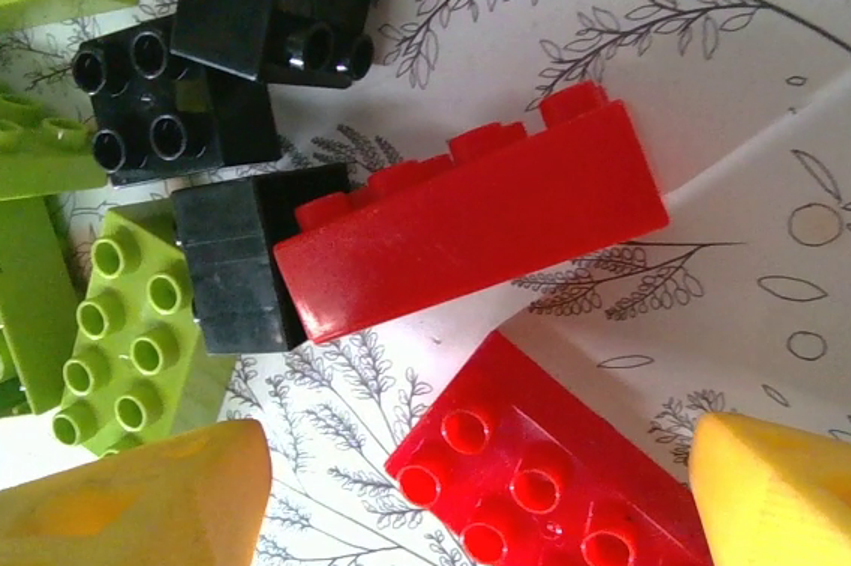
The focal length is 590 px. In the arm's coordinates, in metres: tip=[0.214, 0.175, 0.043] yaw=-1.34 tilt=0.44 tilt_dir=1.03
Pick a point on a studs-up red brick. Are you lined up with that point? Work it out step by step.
Studs-up red brick: pixel (546, 487)
Going straight down, the gripper lands at: (504, 407)
Error right in the image ≈ 0.008 m
Error up in the image ≈ -0.014 m
Image right, in the arm's axes = (cos(yaw), sin(yaw)) = (cos(-1.34), sin(-1.34)) = (0.229, -0.973)
Image up, in the arm's axes = (-sin(yaw), cos(yaw)) = (0.973, 0.229)
Move = error right × image right + error up × image up = 0.008 × (0.229, -0.973) + (-0.014) × (0.973, 0.229) = (-0.012, -0.011) m
Target = tip + move = (0.214, 0.175) + (-0.012, -0.011) = (0.202, 0.164) m
Distance to move = √((-0.012)² + (-0.011)²) = 0.016 m
Lined up (within 0.02 m)? 0.016 < 0.02, so yes
